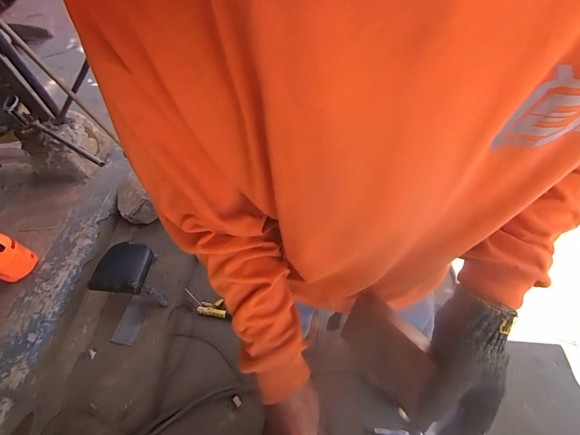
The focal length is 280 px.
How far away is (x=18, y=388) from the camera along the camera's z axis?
96.4 centimetres

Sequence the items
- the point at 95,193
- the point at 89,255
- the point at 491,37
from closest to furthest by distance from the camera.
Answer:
1. the point at 491,37
2. the point at 89,255
3. the point at 95,193

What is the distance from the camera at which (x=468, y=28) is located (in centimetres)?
11.9

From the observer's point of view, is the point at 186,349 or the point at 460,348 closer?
the point at 460,348

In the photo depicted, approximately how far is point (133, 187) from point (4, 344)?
29.04 inches

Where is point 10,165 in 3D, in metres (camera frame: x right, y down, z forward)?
(-1.535, -0.282, 1.560)

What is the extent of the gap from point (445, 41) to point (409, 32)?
16 millimetres

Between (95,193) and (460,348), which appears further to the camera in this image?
(95,193)

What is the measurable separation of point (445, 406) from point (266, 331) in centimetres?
19.6

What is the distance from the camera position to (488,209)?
239 millimetres

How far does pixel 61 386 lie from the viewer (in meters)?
1.060

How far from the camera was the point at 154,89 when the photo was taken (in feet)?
0.605

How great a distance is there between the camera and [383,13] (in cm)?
11.8

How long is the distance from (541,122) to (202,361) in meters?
1.184

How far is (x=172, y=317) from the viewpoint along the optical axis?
1193mm

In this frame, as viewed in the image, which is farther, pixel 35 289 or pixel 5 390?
pixel 35 289

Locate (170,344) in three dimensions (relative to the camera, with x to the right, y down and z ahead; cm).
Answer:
(-47.5, 50.6, 113.3)

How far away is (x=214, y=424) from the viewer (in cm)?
95.6

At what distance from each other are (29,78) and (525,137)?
1.699 meters

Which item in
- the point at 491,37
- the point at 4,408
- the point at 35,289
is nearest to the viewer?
the point at 491,37

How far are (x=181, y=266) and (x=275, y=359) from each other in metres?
1.177

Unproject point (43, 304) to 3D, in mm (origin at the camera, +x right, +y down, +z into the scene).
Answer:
(-946, 332, 1091)

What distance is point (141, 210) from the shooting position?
1382mm
